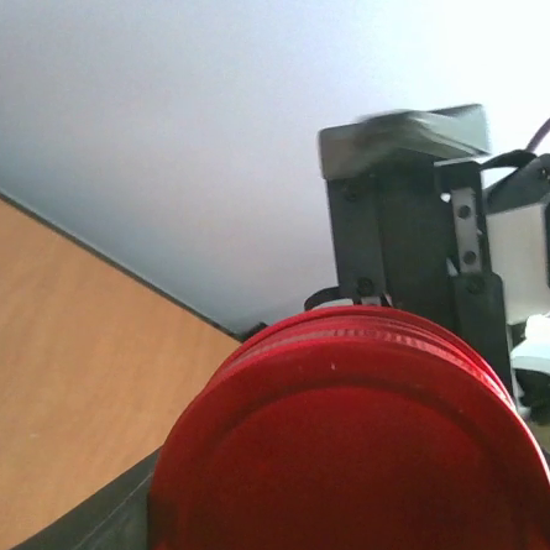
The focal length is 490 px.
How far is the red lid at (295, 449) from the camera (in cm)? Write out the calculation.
Physical size ≈ 5.6 cm
Edge pixels: (162, 449), (539, 449)
Size in pixels = 539 − 162 = 377 px
Distance from the camera = focal length × physical size ÷ size in pixels = 490 × 5.6 ÷ 377 = 7.3 cm
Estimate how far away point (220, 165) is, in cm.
66.0
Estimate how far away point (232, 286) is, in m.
0.789
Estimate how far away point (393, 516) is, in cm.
7.0
